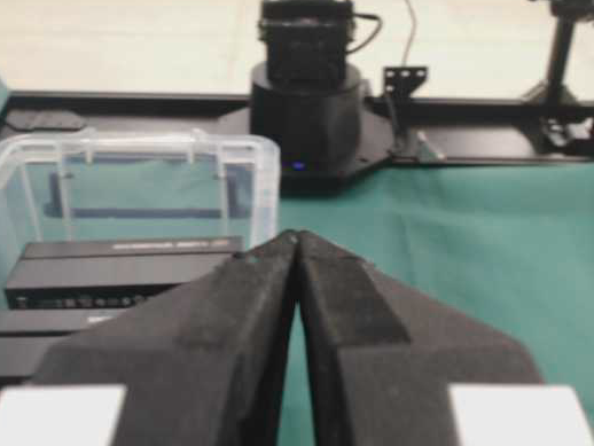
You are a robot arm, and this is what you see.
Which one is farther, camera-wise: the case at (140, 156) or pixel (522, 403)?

case at (140, 156)

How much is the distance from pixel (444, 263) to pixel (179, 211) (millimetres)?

251

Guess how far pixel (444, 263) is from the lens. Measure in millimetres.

657

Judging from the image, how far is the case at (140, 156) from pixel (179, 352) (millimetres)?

447

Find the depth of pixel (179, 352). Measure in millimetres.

89

